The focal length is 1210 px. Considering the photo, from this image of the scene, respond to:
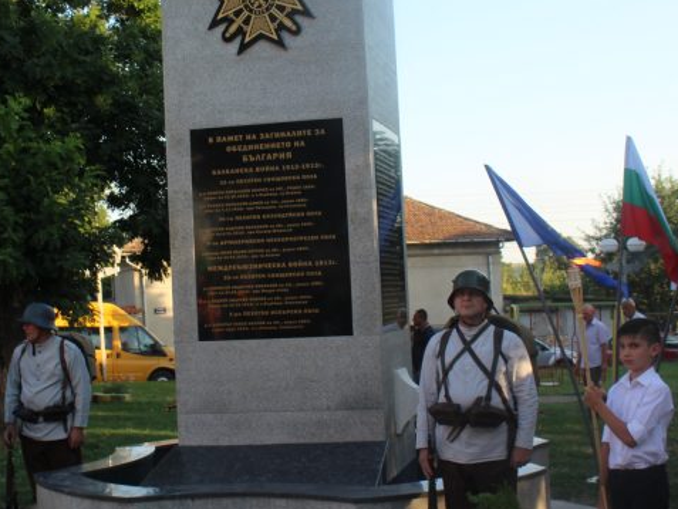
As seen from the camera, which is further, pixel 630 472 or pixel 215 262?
pixel 215 262

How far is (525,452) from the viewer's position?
21.7ft

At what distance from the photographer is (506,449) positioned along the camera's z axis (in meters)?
6.67

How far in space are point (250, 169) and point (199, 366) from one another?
1448 mm

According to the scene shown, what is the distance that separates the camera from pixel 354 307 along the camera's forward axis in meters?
8.40

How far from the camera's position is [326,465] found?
800cm

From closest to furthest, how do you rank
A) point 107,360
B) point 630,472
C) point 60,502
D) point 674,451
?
1. point 630,472
2. point 60,502
3. point 674,451
4. point 107,360

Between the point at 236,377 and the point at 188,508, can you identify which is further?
the point at 236,377

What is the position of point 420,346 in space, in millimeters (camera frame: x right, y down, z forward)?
(1439, 1631, 21689)

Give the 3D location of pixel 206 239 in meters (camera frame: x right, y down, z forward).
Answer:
(-0.94, -0.11, 8.57)

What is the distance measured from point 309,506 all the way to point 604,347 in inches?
493

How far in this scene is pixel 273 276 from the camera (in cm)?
850

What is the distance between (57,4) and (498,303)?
37837mm

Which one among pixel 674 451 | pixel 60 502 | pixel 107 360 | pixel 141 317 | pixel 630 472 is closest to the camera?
pixel 630 472

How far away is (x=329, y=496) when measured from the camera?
6739mm

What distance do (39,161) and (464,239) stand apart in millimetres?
39008

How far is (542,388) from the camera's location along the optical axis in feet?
94.1

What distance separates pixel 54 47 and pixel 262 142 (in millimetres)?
9714

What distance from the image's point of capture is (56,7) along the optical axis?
18593mm

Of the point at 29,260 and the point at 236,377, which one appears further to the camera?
the point at 29,260

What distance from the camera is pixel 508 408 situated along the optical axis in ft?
21.7

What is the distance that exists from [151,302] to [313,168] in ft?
170

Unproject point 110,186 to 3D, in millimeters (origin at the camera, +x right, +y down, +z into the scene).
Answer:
(-3603, -1062, 18878)
